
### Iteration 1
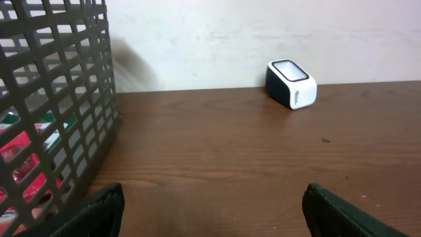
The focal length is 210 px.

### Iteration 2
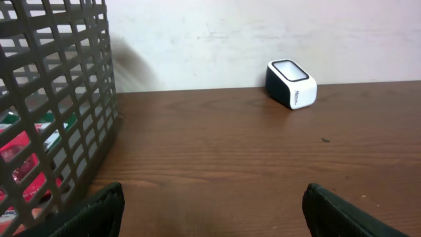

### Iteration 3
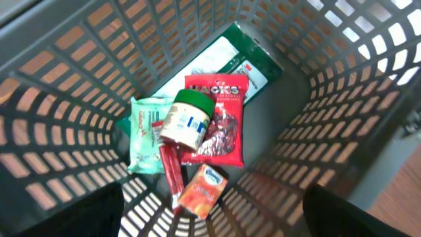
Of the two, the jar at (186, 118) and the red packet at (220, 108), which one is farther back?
the red packet
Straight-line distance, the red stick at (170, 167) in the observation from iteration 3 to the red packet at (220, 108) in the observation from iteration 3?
13.1 cm
